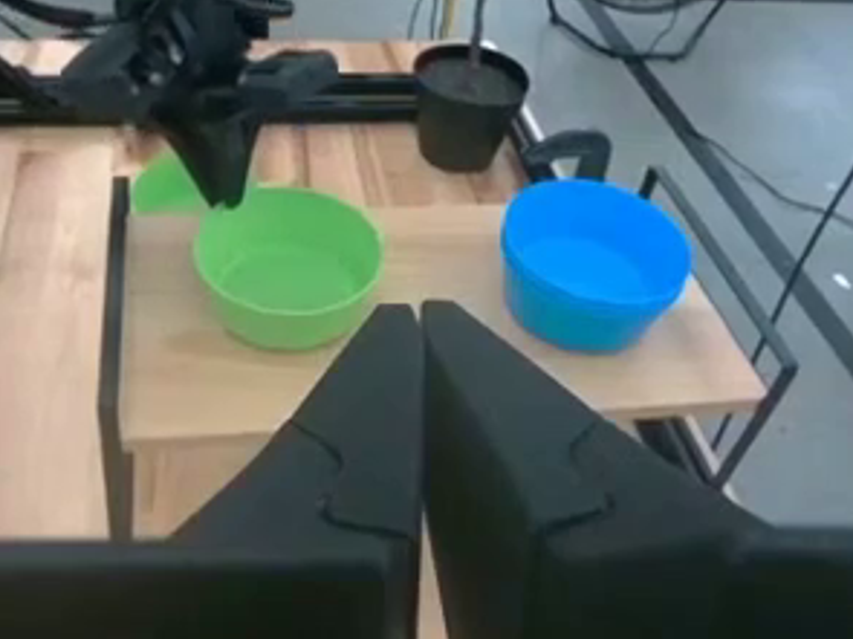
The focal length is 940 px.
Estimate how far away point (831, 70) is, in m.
2.941
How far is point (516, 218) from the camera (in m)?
0.617
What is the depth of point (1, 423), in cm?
68.6
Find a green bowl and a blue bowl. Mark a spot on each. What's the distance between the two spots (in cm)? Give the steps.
Green bowl: at (290, 250), depth: about 62.8 cm
Blue bowl: at (591, 244), depth: about 63.1 cm
Difference in the image plane: about 20.2 cm
Depth difference = 63.1 - 62.8 = 0.3 cm
Straight-line distance = sqrt(difference in the image plane^2 + depth difference^2) = sqrt(20.2^2 + 0.3^2) = 20.2 cm
